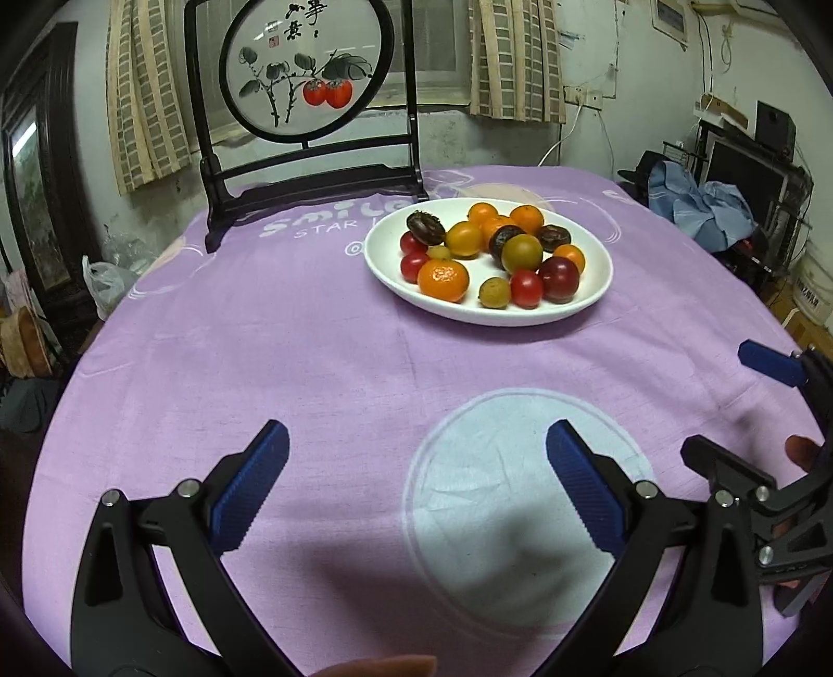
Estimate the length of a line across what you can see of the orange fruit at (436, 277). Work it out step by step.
True size: about 4.1 cm
Edges: (419, 273), (468, 285)
Size in the image = sqrt((468 - 419)^2 + (285 - 273)^2) = 50 px
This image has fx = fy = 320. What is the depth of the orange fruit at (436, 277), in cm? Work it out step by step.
Depth = focal length * true size / size in the image = 320 * 4.1 / 50 = 26.2 cm
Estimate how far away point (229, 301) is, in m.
0.291
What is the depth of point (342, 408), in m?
0.200
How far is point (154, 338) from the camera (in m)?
0.248
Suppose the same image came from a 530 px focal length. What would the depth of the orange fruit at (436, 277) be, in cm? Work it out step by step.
Depth = focal length * true size / size in the image = 530 * 4.1 / 50 = 43.5 cm
